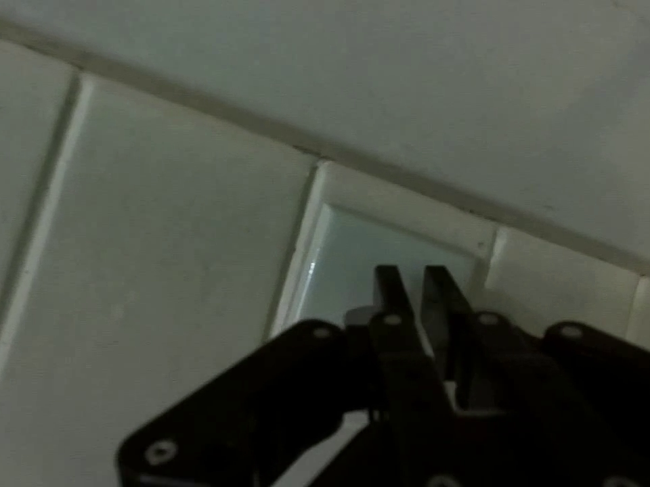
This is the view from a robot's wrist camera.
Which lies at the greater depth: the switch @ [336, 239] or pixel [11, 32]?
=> switch @ [336, 239]
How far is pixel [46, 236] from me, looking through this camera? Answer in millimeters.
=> 151
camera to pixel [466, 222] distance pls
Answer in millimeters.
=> 202
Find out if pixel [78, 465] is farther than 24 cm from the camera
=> no
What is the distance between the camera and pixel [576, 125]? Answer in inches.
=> 7.7
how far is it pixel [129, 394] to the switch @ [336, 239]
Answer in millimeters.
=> 87
